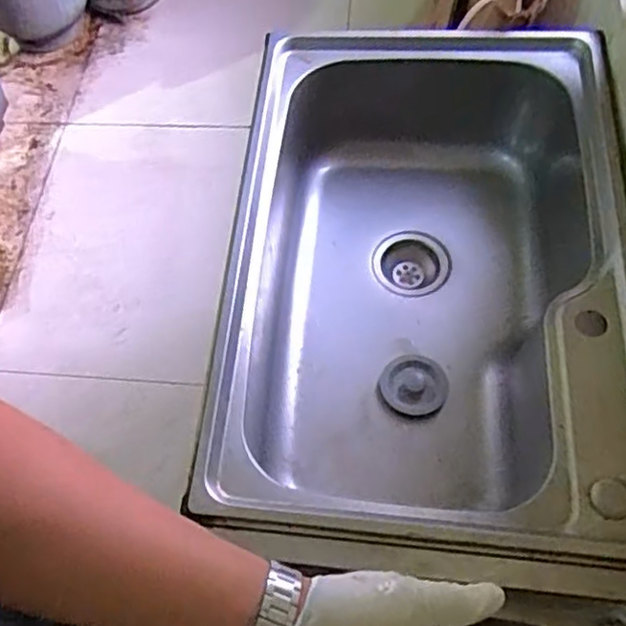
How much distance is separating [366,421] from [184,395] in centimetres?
72.9

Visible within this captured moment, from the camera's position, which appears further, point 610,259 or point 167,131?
point 167,131

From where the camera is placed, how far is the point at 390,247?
1021mm

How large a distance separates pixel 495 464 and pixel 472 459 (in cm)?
2.7

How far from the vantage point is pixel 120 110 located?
1950mm

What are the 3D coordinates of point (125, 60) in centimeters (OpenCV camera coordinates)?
(-57.4, -76.6, 203.5)

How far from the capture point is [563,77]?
927mm

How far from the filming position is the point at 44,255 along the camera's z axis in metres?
1.698

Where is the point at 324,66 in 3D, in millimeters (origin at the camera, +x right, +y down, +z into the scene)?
(14, -346, 962)

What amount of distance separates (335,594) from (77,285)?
56.50 inches

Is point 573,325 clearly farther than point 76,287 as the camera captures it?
No

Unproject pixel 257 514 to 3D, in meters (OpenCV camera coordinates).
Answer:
(-0.053, 0.190, 0.628)

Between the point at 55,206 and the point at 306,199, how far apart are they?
1.005 metres

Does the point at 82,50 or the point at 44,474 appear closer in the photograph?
the point at 44,474

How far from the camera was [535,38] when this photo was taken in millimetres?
935

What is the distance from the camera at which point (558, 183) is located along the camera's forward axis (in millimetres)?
989

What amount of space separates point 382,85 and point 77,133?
48.01 inches

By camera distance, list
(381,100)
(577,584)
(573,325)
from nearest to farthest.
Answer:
(577,584)
(573,325)
(381,100)

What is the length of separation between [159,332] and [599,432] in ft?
3.675

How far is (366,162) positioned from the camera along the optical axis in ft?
3.469

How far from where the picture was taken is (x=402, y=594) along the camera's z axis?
0.388 metres

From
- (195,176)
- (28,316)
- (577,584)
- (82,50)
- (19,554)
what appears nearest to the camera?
(19,554)

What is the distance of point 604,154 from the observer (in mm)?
846
